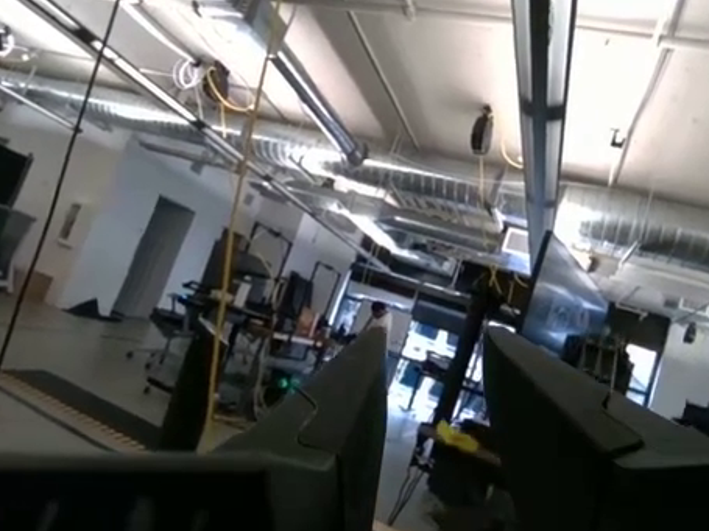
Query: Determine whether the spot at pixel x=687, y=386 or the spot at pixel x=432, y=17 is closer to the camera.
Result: the spot at pixel x=432, y=17
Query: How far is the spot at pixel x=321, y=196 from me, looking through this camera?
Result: 17.9 ft
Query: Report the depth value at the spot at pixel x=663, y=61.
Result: 8.6 ft
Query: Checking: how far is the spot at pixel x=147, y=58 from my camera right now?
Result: 14.4 ft
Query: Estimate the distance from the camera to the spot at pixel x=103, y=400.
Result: 12.4 ft
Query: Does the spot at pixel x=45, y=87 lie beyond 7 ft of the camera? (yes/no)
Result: yes
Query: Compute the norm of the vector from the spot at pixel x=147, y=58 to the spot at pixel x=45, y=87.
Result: 4.2 ft
